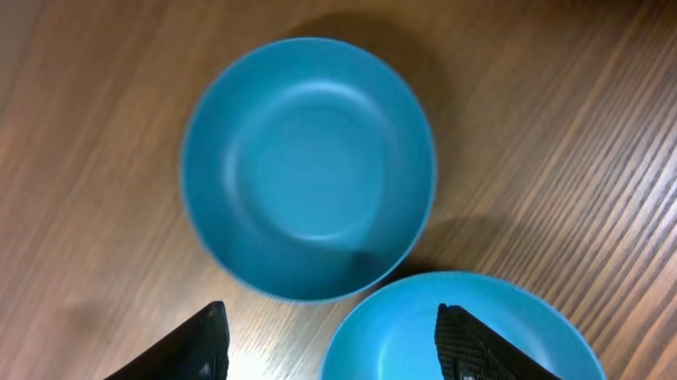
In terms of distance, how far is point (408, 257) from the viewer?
0.989 feet

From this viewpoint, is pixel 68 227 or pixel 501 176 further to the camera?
pixel 68 227

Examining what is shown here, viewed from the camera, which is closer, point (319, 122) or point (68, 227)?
point (319, 122)

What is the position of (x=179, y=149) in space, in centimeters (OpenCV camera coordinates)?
(-15.2, -3.8, 34.6)

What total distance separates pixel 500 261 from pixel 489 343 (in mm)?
240

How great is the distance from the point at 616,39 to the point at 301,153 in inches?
10.16

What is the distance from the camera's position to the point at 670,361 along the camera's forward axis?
264mm

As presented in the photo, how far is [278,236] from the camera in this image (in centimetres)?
32.4

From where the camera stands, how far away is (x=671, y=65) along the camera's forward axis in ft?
0.845

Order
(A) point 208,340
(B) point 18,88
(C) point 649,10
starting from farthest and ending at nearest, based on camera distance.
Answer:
(B) point 18,88
(C) point 649,10
(A) point 208,340

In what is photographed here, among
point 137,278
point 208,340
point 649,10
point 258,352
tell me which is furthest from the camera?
point 137,278

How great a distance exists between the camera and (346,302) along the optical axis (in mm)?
314

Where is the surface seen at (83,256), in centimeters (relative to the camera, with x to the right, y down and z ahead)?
(-26.4, 6.9, 37.4)

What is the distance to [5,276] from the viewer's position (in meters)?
0.397

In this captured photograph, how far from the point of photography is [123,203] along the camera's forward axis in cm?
36.2

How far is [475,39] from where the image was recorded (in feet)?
0.937

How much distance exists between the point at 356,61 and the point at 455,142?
0.333ft

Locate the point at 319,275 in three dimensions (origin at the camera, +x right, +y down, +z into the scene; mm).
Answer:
(-16, 72, 304)

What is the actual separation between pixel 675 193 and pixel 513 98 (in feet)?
0.437

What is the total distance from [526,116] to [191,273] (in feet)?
1.069

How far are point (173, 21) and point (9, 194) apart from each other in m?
0.264

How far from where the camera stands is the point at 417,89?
11.67 inches

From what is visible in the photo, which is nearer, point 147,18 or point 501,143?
point 501,143
